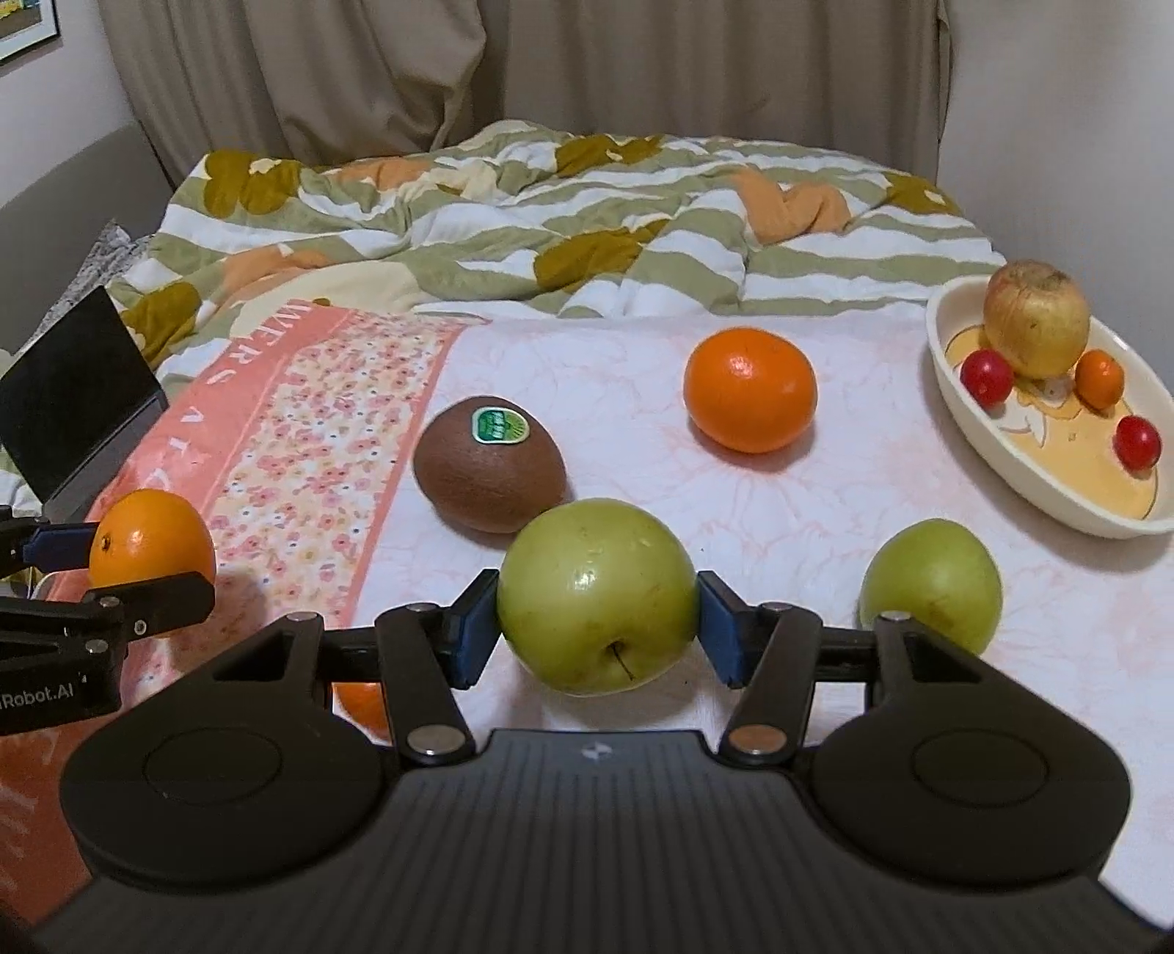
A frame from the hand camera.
At a constant speed, which of the green apple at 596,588 or the kiwi would the camera reach sooner if heading straight for it?
the green apple

Rotate the picture 90 degrees anticlockwise: which edge, bottom or top, is the white dish at 955,306 now closer to?
top

